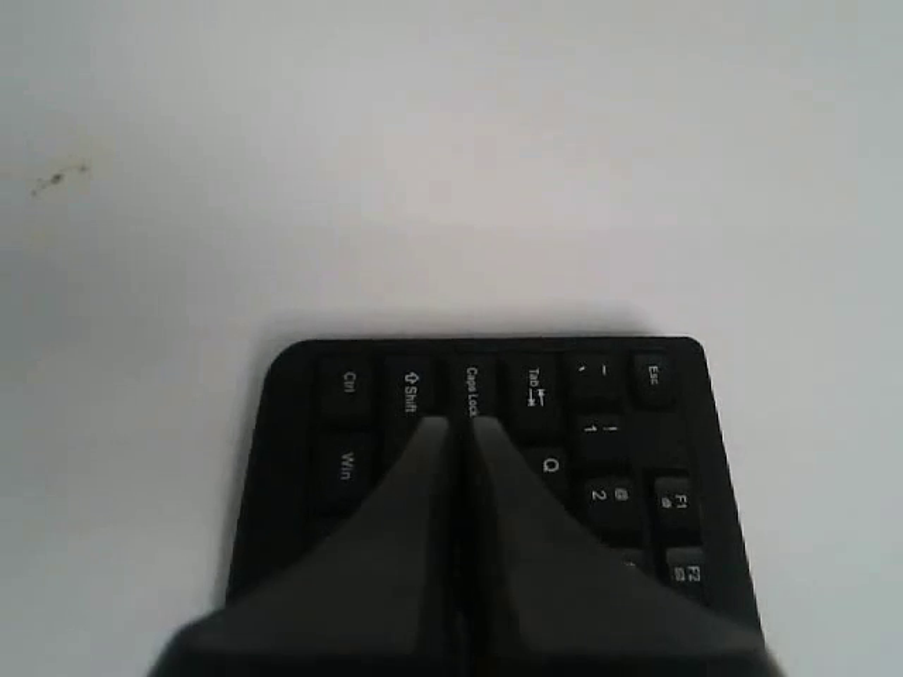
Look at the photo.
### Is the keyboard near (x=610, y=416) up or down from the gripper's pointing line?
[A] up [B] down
[B]

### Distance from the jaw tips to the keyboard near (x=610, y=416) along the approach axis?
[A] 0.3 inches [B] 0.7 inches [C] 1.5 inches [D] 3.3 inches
[D]

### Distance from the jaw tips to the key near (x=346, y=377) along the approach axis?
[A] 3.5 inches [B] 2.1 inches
[A]

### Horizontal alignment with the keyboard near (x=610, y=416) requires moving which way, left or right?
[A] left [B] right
[B]

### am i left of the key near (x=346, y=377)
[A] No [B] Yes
[A]

